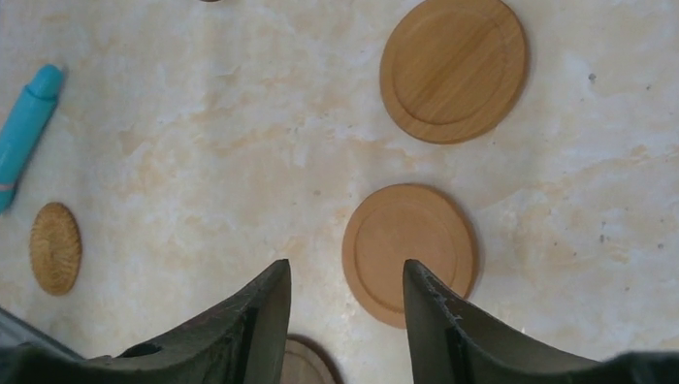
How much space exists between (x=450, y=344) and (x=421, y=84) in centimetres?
20.7

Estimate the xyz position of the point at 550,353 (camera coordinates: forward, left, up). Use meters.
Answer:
(0.070, -0.037, -0.028)

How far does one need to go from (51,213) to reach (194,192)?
0.792 ft

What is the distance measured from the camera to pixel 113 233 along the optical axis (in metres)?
0.441

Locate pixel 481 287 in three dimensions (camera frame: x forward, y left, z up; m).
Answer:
(0.239, -0.083, -0.056)

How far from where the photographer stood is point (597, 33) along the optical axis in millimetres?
213

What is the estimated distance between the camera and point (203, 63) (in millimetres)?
374

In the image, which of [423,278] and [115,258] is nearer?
[423,278]

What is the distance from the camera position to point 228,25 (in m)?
0.359

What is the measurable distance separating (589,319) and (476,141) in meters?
0.114

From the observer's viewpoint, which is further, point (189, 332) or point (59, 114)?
point (59, 114)

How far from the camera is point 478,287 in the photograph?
0.240 meters

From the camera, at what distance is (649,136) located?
0.198 metres

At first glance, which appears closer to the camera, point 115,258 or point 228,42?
point 228,42

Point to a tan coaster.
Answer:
(411, 252)

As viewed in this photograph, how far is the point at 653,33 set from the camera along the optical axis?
20.0cm

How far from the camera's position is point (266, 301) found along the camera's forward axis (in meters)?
0.103

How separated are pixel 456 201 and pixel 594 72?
9.9 centimetres
